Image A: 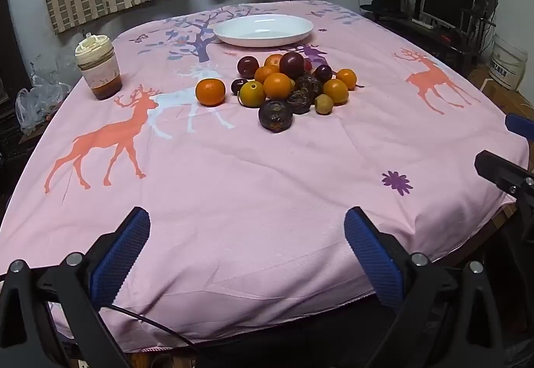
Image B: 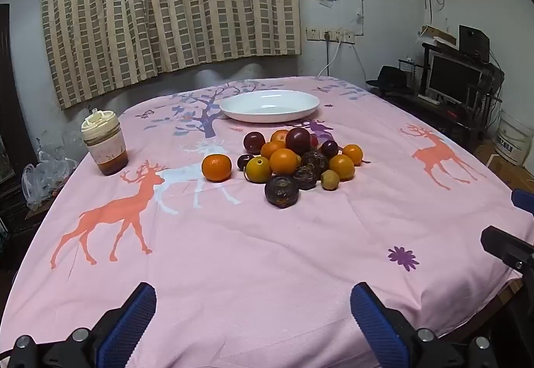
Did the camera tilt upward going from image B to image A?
No
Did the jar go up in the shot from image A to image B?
No
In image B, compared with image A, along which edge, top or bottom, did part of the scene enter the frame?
Top
